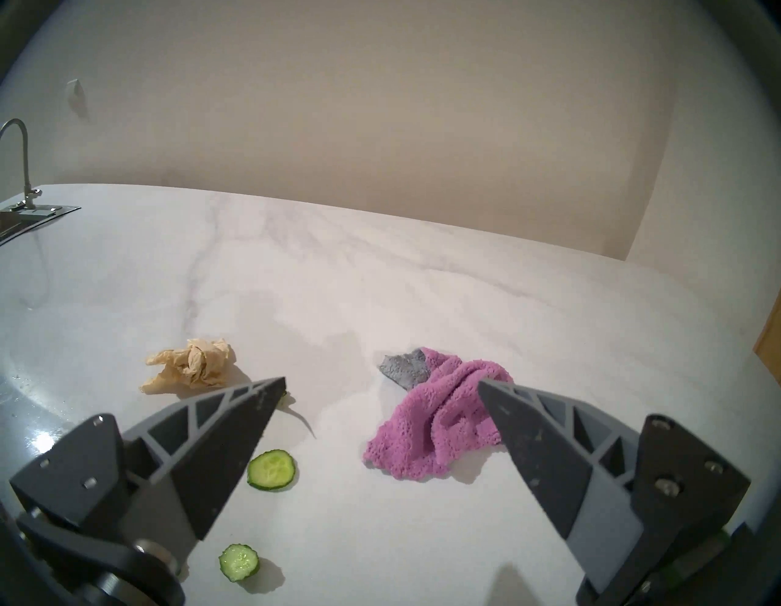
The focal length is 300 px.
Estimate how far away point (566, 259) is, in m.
0.68
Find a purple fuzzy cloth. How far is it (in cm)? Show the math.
Position in the image: (440, 421)
Edge pixels: (413, 479), (479, 360)
Apparent span = √((479 − 413)² + (479 − 360)²) = 136 px
Real span ≈ 10.2 cm
Depth = focal length × real span ÷ apparent span = 300 × 10.2 ÷ 136 = 22.5 cm
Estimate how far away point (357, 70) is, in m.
0.76
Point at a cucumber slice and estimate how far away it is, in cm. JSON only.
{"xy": [272, 470], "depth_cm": 17.9}
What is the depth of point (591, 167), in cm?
82.7
